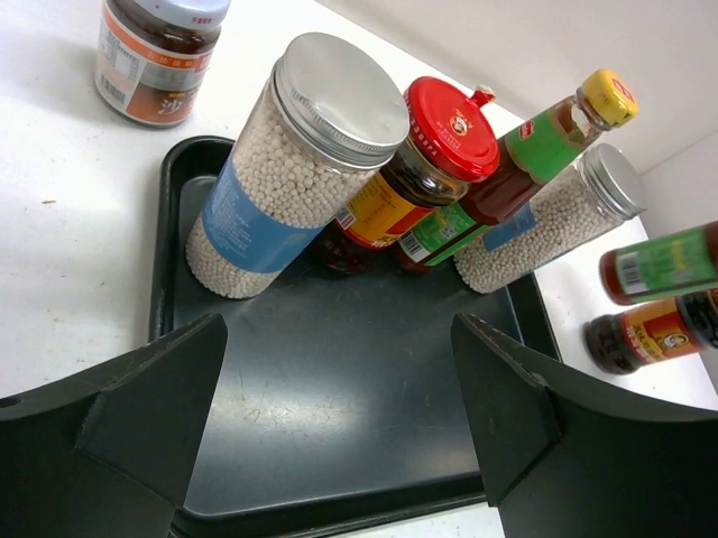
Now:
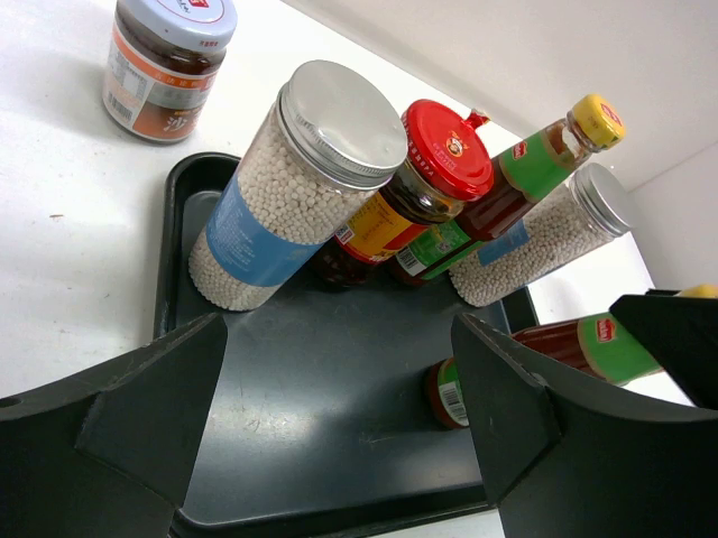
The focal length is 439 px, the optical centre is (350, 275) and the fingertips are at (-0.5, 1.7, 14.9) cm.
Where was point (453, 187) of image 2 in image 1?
[458, 168]
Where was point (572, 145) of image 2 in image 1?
[582, 123]
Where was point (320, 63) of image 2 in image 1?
[315, 35]
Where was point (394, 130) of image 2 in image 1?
[395, 106]
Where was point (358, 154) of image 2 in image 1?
[357, 130]
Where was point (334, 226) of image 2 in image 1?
[334, 209]
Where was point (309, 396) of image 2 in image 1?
[310, 385]
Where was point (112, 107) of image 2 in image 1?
[105, 89]
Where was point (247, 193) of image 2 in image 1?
[242, 174]
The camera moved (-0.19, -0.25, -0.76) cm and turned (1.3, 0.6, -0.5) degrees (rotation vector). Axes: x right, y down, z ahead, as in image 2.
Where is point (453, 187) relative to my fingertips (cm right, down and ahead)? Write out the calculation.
In image 1: (458, 168)
Lens distortion: small
With the camera's turn undone = (458, 168) rotated by (-1.3, -0.6, 0.5) degrees = (453, 180)
Disparity in y = 180 − 187 = -7 px, too small to triangulate
Depth ≈ 23.1 cm
Right of the camera = (x − centre x) × depth ÷ focal length = (453 − 350) × 23.1 ÷ 439 = 5.4 cm
Down from the camera = (y − centre y) × depth ÷ focal length = (187 − 275) × 23.1 ÷ 439 = -4.6 cm
Offset = (right, down, depth) − fingertips = (5.4, -4.6, 23.1) − (-0.5, 1.7, 14.9) = (5.9, -6.3, 8.2) cm
Would the fingertips close on that exact spot? no
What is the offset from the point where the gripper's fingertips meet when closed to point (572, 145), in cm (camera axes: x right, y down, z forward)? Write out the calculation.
In image 1: (582, 123)
Lens distortion: small
With the camera's turn undone = (582, 123) rotated by (-1.3, -0.6, 0.5) degrees = (576, 137)
Disparity in y = 137 − 145 = -8 px, too small to triangulate
Depth ≈ 25.5 cm
Right of the camera ≈ 13.0 cm
Down from the camera ≈ -7.7 cm
Offset = (right, down, depth) − fingertips = (13.0, -7.7, 25.5) − (-0.5, 1.7, 14.9) = (13.5, -9.4, 10.6) cm
Would the fingertips close on that exact spot? no
